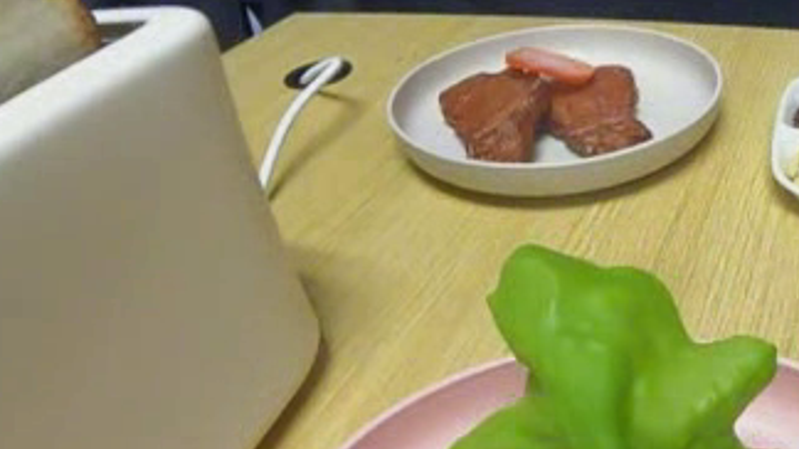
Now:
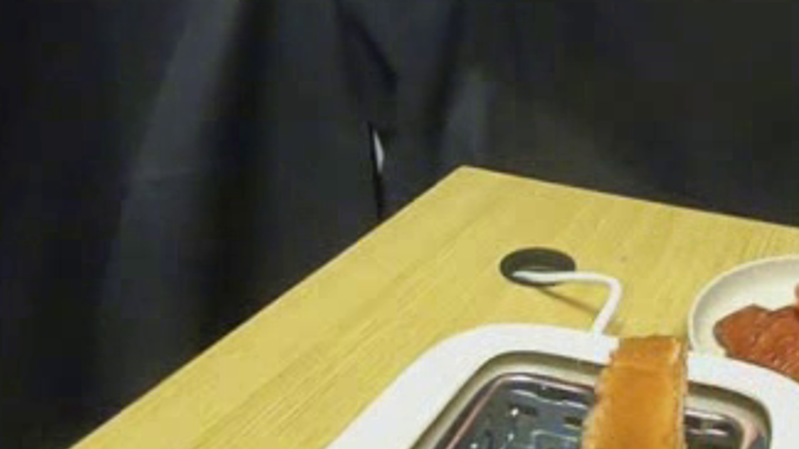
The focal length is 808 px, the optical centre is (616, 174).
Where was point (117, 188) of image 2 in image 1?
hidden
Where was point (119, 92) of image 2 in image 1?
hidden
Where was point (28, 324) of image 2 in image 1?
out of view
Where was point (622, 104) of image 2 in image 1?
out of view
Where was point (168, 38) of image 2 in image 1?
out of view
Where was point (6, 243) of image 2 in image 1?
out of view
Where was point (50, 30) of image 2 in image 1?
out of view
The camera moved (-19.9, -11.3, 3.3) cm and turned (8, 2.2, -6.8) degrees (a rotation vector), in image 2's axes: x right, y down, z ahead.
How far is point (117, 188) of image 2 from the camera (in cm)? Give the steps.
In image 1: hidden, so can't triangulate
Depth by eye ≈ 68.6 cm
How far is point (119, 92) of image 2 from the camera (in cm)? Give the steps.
In image 1: hidden, so can't triangulate
Depth by eye ≈ 66.9 cm
